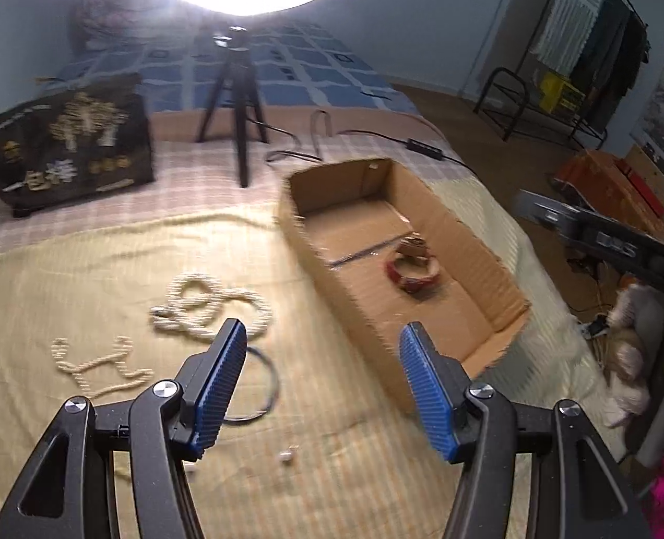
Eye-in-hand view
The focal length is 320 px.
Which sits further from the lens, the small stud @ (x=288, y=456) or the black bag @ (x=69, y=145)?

the black bag

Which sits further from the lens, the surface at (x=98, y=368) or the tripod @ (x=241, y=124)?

the tripod @ (x=241, y=124)

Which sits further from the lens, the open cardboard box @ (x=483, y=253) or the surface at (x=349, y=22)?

the surface at (x=349, y=22)

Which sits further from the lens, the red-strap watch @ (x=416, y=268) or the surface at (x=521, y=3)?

the surface at (x=521, y=3)

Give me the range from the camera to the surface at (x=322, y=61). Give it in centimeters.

82.3 centimeters

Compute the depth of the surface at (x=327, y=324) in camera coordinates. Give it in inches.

12.0 inches

